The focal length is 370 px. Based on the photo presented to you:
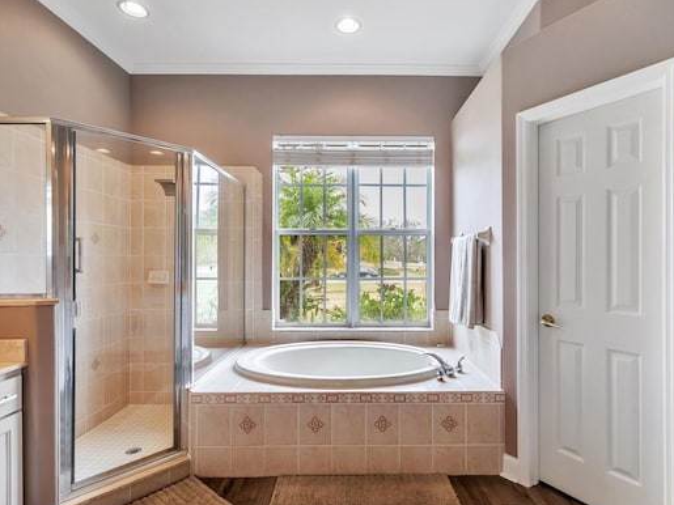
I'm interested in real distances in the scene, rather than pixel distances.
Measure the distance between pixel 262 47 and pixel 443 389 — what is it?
2540mm

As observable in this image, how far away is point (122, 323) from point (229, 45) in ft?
6.48

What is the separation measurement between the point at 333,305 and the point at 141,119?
210 cm

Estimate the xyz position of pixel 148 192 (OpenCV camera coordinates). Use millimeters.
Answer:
(-1112, -353, 2224)

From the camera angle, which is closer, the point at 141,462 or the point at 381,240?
the point at 141,462

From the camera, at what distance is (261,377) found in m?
2.13

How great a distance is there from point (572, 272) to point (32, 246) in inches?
99.1

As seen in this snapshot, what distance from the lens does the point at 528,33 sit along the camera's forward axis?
82.5 inches

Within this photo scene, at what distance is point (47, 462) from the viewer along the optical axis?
160 cm

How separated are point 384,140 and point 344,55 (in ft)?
2.21

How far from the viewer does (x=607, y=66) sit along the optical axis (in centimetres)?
154

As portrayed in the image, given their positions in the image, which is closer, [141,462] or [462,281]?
[141,462]

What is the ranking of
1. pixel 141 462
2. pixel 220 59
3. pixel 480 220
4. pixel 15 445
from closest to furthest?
pixel 15 445 < pixel 141 462 < pixel 480 220 < pixel 220 59

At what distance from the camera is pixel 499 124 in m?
1.99

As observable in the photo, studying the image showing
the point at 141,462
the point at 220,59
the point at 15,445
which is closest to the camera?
the point at 15,445

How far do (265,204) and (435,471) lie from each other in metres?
2.15

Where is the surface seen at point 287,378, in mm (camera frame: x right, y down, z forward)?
(-274, 706, 2060)

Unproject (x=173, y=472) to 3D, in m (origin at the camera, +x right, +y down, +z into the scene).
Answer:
(-0.83, 1.13, 1.91)

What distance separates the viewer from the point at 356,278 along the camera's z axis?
9.90 feet

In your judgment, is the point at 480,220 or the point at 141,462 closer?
the point at 141,462

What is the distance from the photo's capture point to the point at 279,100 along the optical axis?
2.90m

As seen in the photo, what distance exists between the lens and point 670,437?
1364 mm

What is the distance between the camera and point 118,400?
2184mm
